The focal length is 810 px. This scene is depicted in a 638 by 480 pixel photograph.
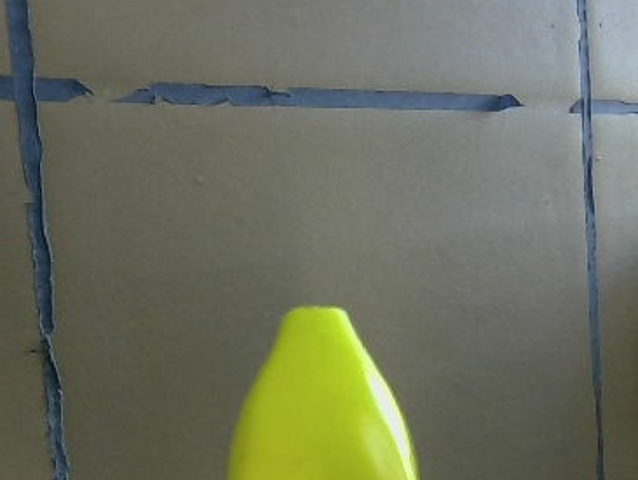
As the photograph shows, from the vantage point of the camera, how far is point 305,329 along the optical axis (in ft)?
0.475

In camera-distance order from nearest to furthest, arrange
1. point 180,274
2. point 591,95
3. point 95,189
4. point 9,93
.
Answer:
1. point 9,93
2. point 95,189
3. point 180,274
4. point 591,95

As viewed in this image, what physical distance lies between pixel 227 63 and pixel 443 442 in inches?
10.11

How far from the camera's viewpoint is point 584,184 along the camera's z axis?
58.2 centimetres

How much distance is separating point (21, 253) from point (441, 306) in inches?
10.03

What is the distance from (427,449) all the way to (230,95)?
9.35 inches

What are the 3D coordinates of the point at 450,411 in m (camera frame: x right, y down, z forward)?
(0.080, 0.105, 0.495)

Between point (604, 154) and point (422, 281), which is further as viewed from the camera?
point (604, 154)

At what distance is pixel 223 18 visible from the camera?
401mm

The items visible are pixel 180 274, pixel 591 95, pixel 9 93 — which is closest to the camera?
pixel 9 93

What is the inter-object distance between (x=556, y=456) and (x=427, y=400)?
0.135 metres

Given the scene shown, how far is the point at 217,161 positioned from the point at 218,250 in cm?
4.3

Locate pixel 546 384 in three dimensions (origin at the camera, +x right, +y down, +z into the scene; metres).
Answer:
(0.154, 0.098, 0.553)

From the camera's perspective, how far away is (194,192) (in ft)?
1.276

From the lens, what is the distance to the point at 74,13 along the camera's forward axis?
13.93 inches

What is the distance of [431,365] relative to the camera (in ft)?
1.592

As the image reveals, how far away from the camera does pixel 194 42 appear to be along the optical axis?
39.1cm

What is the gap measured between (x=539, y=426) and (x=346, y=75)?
0.890ft

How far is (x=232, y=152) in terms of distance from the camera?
403 mm

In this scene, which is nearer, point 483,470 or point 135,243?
point 135,243

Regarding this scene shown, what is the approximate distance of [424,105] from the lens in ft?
1.595

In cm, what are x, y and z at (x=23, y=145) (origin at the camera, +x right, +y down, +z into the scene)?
(-12.4, -4.0, 33.8)
